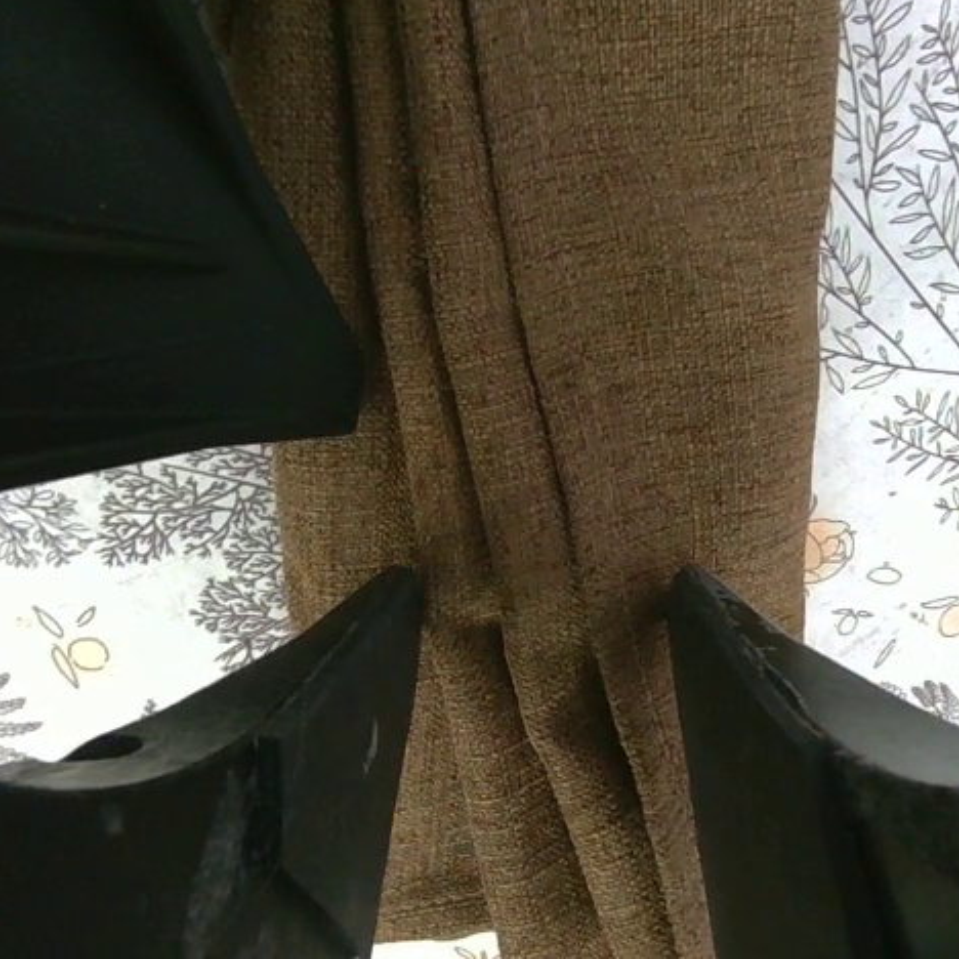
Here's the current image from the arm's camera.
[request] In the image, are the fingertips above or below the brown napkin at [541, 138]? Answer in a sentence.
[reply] In the image, the fingertips are below the brown napkin at [541, 138].
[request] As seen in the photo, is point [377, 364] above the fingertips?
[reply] Yes.
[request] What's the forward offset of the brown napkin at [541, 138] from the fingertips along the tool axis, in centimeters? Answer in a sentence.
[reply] The remaining forward travel before the fingers are even with the brown napkin at [541, 138] is 3.7 cm.
